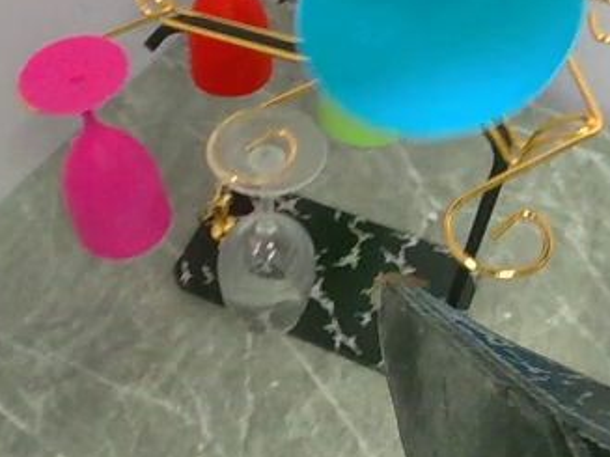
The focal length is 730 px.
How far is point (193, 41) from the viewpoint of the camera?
2.163 ft

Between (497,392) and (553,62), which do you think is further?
(553,62)

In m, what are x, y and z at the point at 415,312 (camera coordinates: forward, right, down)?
(0.132, 0.019, 0.014)

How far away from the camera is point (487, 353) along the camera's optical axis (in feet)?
0.355

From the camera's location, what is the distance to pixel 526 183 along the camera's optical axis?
2.596 ft

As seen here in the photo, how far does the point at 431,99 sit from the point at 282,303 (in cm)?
30.6

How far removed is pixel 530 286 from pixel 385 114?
51.7 cm

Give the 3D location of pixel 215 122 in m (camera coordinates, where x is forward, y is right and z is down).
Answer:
(0.827, -0.103, -0.122)

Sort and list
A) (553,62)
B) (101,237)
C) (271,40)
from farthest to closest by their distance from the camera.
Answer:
(101,237) > (271,40) > (553,62)

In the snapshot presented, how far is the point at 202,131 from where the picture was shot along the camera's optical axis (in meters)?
0.818

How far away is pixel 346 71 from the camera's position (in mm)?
245

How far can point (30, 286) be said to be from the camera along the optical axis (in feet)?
2.285

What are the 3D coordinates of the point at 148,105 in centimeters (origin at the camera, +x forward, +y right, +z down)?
(83.8, -18.4, -14.5)

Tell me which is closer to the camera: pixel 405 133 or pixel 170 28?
pixel 405 133

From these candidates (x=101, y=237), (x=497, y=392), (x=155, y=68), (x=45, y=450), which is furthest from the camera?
(x=155, y=68)

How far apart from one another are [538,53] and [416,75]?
3.8 centimetres

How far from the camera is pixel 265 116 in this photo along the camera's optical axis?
17.47 inches

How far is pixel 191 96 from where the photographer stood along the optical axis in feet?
2.790

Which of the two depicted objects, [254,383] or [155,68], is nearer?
[254,383]

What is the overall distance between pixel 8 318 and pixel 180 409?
0.194 meters

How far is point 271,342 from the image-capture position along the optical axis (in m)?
0.676

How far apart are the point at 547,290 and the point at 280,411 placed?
27.6 centimetres

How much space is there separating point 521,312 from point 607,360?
0.079 meters
